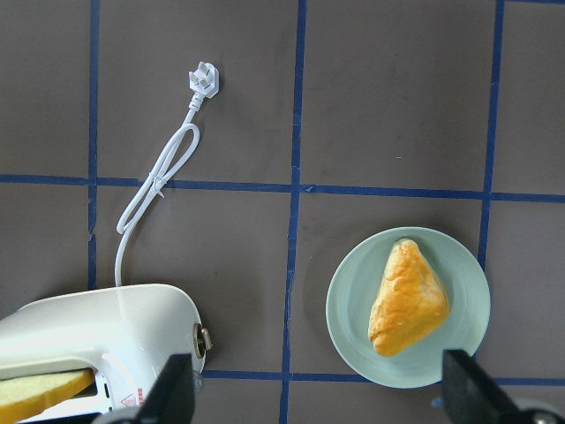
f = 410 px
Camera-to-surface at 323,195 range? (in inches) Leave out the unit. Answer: 19.8
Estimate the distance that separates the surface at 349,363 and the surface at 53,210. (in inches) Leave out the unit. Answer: 15.9
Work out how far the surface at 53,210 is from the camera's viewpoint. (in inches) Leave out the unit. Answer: 19.7
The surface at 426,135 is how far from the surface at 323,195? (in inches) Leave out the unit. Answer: 5.7
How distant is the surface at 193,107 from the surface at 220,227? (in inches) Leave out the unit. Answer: 5.8
